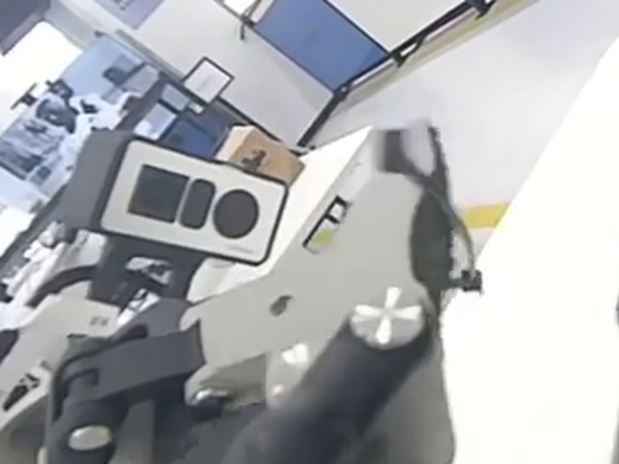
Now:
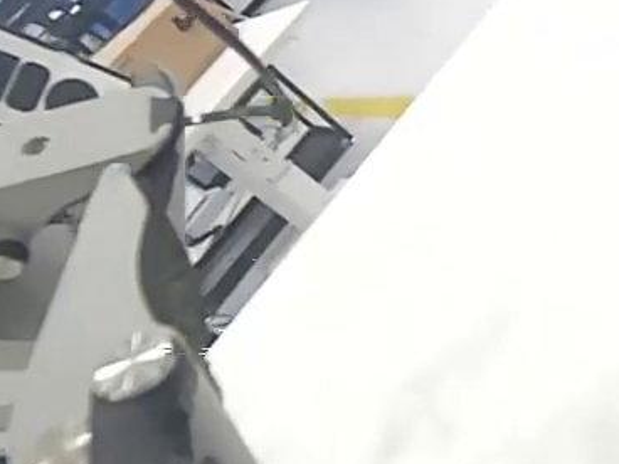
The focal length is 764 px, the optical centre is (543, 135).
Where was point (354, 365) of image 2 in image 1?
out of view
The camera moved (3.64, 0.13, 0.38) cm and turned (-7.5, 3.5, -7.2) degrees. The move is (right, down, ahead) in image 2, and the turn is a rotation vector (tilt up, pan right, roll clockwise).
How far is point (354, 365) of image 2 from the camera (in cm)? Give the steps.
Match in image 1: out of view, so can't triangulate
Depth ≈ 42.6 cm
